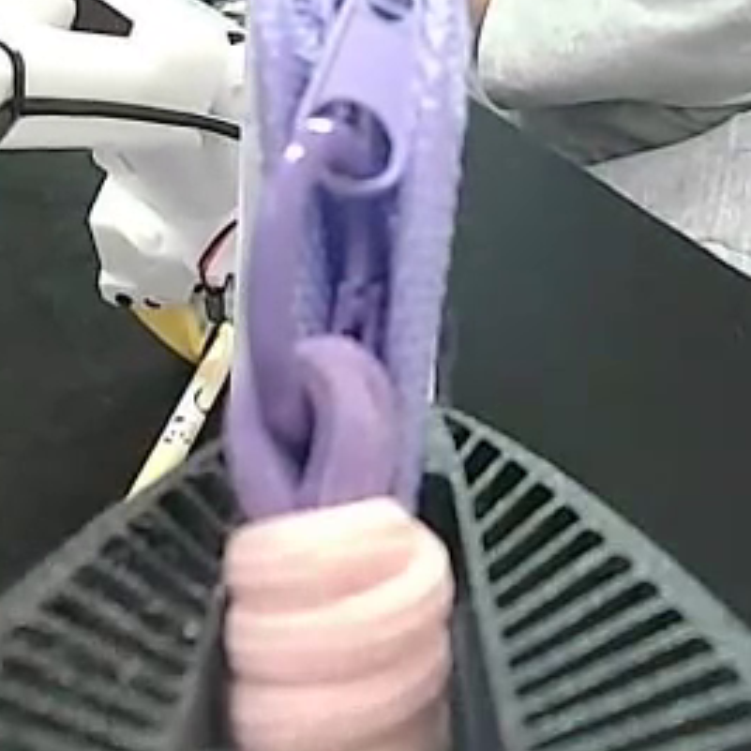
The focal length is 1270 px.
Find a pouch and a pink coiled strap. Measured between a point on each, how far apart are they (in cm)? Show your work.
Pouch: pixel (352, 156), depth ≈ 11.1 cm
Pink coiled strap: pixel (341, 634), depth ≈ 10.3 cm
Gap in the image plane ≈ 3.9 cm
Depth gap = 11.1 - 10.3 = 0.8 cm
Distance = √(gap in the image plane² + depth gap²) = √(3.9² + 0.8²) = 4.0 cm
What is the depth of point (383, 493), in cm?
11.2
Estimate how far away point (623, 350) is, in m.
0.53
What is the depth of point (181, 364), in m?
0.46
